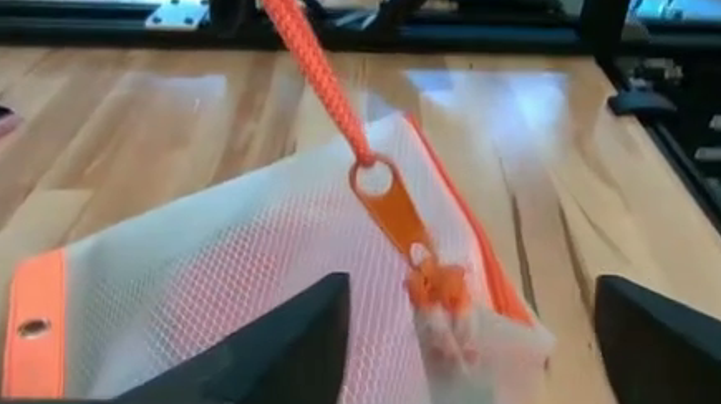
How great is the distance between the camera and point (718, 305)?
11.12 inches

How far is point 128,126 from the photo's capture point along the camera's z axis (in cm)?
43.4

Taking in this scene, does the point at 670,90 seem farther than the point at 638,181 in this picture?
Yes

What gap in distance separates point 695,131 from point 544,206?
337 millimetres

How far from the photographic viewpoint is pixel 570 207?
13.87 inches

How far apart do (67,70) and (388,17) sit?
0.976 feet

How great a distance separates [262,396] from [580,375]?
0.23 m

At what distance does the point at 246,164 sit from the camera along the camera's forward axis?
39.5 centimetres

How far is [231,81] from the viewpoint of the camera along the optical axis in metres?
0.49

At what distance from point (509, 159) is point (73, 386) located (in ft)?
1.00

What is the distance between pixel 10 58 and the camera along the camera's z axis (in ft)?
1.73

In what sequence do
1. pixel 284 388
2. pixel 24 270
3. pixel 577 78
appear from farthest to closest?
pixel 577 78 > pixel 24 270 > pixel 284 388

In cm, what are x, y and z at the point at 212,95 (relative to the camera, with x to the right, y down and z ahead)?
(-12.5, -9.1, 47.4)

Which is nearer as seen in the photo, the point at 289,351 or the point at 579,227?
the point at 289,351

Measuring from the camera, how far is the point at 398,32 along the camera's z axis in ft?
1.77

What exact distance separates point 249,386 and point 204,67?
49.4cm

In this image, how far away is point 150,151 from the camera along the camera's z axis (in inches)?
16.07

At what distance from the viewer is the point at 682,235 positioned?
32.8 centimetres

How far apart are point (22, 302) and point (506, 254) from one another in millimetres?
259

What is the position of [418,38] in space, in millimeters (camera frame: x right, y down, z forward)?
(59, -163, 537)

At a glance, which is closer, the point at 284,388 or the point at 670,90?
the point at 284,388

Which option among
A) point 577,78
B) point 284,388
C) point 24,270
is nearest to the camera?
point 284,388

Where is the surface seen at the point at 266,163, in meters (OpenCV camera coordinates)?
(-0.067, -0.028, 0.397)
